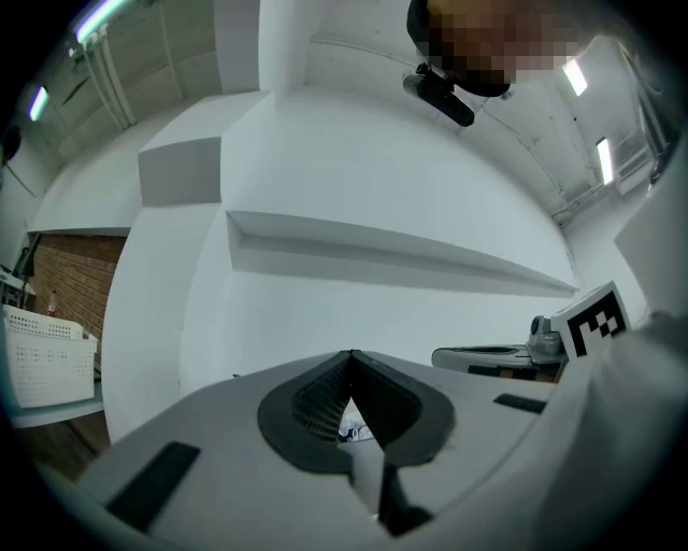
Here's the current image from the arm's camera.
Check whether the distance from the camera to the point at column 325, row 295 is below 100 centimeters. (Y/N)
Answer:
Y
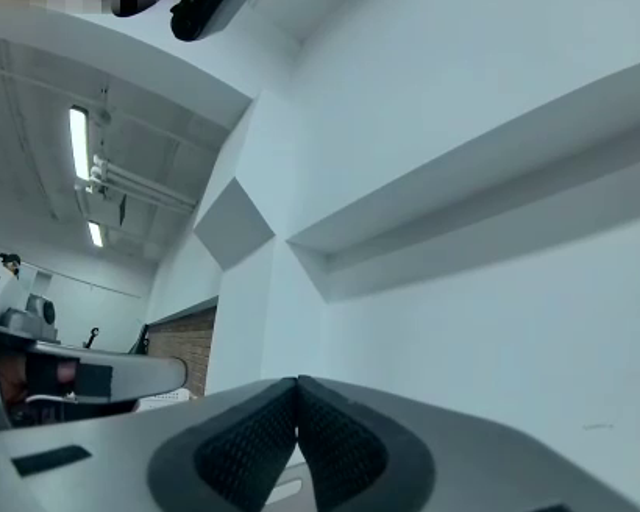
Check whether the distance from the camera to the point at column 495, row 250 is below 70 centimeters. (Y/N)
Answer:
Y
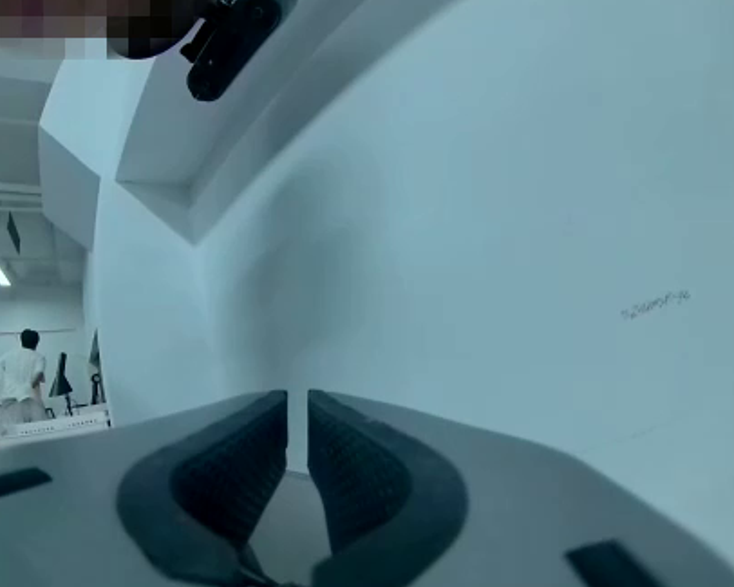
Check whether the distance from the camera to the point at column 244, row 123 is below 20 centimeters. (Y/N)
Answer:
N
